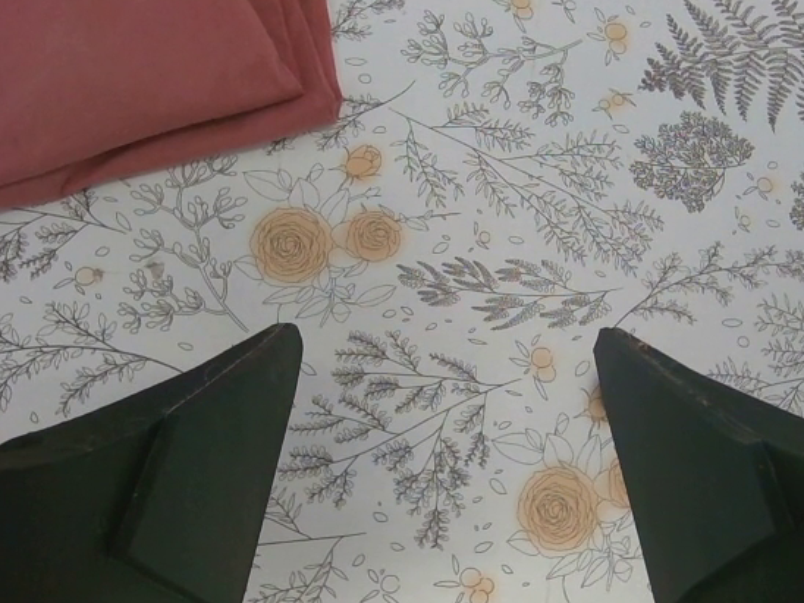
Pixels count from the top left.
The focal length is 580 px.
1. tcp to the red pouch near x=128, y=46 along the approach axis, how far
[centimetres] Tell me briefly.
Approx. 16.7 centimetres.
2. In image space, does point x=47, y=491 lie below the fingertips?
Yes.
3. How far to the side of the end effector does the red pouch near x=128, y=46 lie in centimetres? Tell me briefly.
From here, 15.0 centimetres to the left.
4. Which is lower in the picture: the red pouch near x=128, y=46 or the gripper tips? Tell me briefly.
The gripper tips are lower in the picture.
